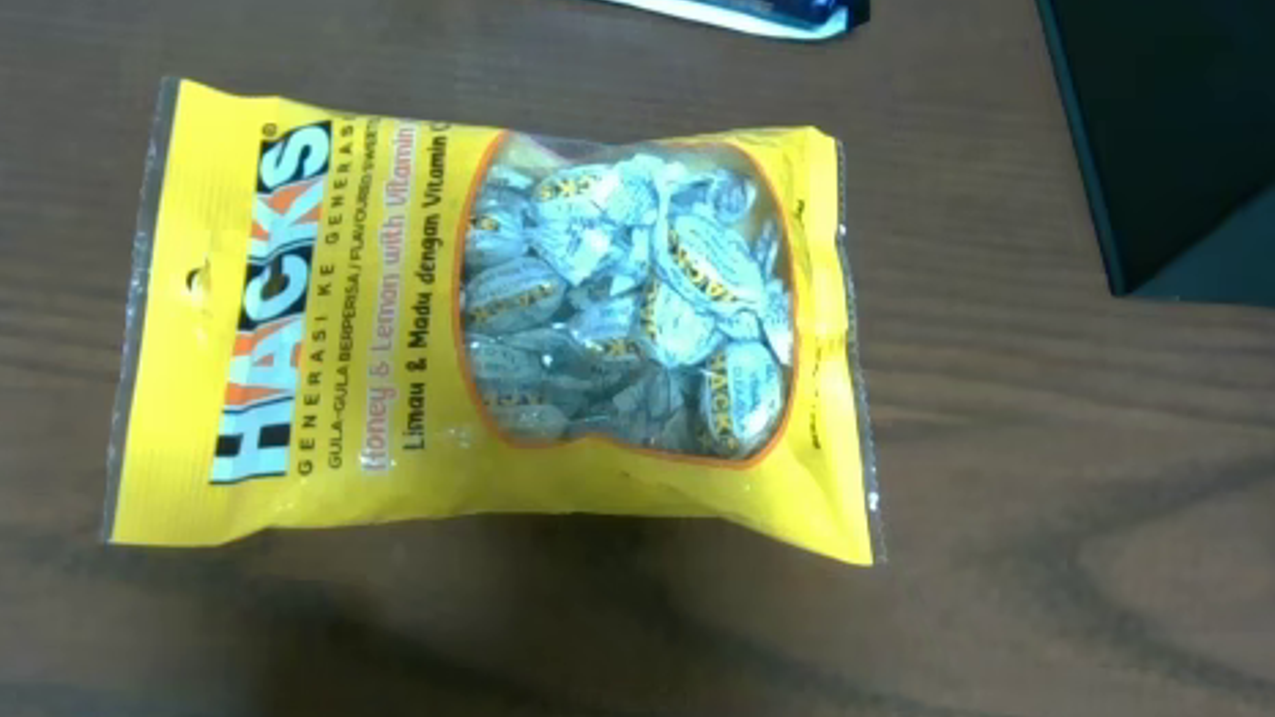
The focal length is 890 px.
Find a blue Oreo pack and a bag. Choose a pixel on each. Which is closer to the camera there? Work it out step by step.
Blue Oreo pack: at (800, 12), depth ≈ 26.1 cm
Bag: at (471, 321), depth ≈ 18.6 cm
Depths: 18.6 < 26.1
Closer: bag
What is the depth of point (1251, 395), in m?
0.238
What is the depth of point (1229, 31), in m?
0.203
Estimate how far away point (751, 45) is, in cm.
26.6
